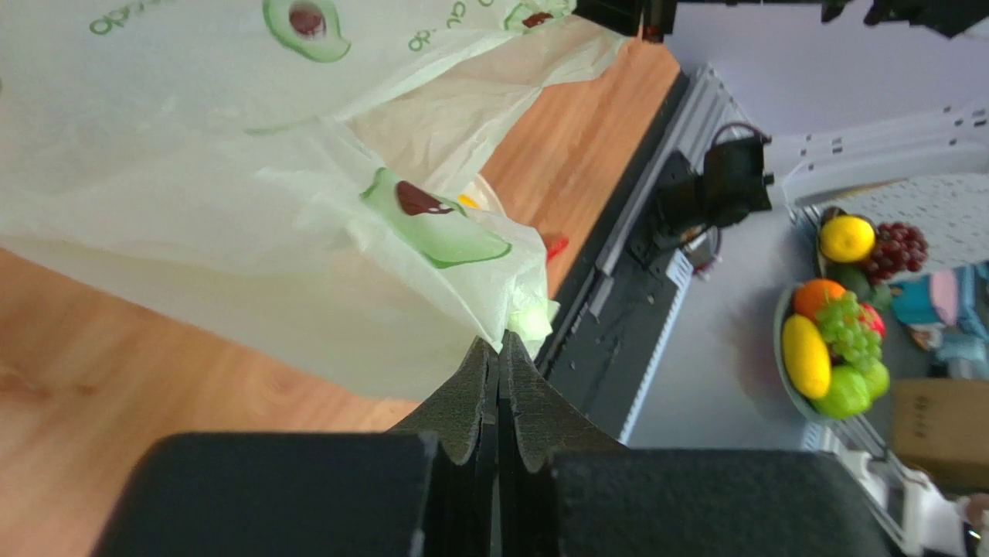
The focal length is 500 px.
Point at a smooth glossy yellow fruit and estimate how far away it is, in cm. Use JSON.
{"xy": [805, 349], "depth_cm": 71.0}
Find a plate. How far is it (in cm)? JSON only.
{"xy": [784, 306], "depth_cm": 76.4}
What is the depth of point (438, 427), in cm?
8.2
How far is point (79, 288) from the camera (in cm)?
31.7
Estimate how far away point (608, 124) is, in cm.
64.2
